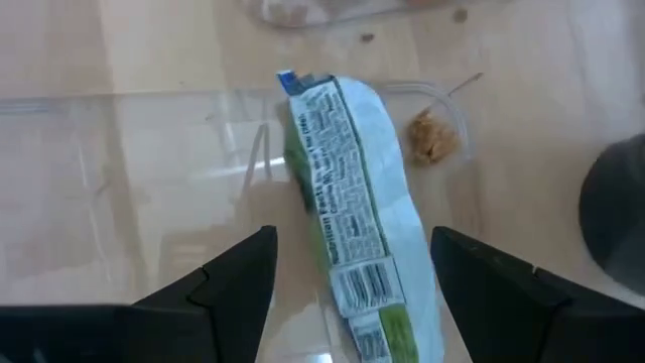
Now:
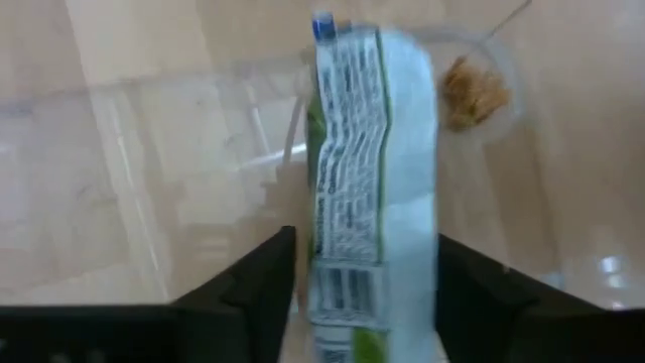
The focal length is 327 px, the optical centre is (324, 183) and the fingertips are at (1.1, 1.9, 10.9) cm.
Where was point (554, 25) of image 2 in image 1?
[497, 91]
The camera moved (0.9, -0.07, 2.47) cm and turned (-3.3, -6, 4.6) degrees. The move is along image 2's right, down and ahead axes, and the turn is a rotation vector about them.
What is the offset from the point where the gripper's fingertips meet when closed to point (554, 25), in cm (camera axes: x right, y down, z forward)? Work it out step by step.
Match in image 1: (497, 91)
Lens distortion: small
Corrected for the turn = (497, 91) rotated by (3.3, 6, -4.6) degrees = (538, 47)
Shift in y = 47 - 25 = 22 px
Pixels from centre = 47 - 183 = -136 px
Depth = (focal length × move down - pixels from centre × move ahead) / shift = (327 × (-0.07) - (-136) × 2.47) / 22 = (-22.89 - (-335.92)) / 22 = 313.03 / 22 = 14.2 cm
Right of the camera = (x - centre x) × depth / focal length = (554 - 324) × 14.2 / 327 = 10.0 cm
Down from the camera = (y - centre y) × depth / focal length = (25 - 183) × 14.2 / 327 = -6.9 cm
From the fingertips = (right, down, depth) - fingertips = (10.0, -6.9, 14.2) - (1.1, 1.9, 10.9) = (8.9, -8.8, 3.3) cm
Would the fingertips close on that exact spot? no
